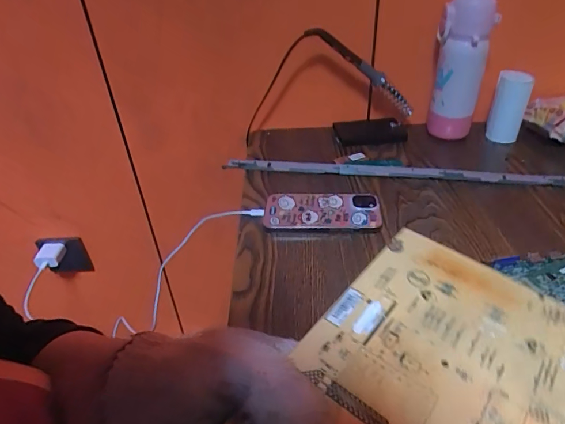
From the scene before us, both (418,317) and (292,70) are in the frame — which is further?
(292,70)

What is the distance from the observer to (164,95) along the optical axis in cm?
79.0

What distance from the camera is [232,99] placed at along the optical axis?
27.08 inches

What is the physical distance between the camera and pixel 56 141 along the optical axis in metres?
0.798

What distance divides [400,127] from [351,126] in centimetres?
8.8

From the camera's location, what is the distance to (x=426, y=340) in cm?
20.9

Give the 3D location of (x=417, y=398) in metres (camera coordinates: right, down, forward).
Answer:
(0.064, 0.088, 0.186)

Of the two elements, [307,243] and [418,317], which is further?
[307,243]

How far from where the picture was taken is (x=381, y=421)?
178 mm

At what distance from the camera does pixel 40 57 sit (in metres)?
0.696

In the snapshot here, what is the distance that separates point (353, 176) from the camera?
0.591 m

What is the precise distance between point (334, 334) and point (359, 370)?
23 mm

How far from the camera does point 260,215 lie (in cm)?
52.7

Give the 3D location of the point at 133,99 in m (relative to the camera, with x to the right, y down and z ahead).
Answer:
(-0.293, -0.224, 0.835)

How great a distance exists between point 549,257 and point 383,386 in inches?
12.29

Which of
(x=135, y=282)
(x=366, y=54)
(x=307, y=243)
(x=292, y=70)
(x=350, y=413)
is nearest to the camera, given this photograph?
(x=350, y=413)

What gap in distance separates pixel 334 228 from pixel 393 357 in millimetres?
287

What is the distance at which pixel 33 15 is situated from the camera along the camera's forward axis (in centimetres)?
65.4

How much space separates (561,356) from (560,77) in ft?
1.910

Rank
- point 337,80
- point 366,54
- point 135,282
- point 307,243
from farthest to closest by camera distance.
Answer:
point 135,282 → point 337,80 → point 366,54 → point 307,243

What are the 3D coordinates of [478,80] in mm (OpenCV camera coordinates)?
(293, -195, 576)

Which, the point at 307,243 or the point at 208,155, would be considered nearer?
the point at 307,243

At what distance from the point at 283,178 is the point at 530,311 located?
451 millimetres
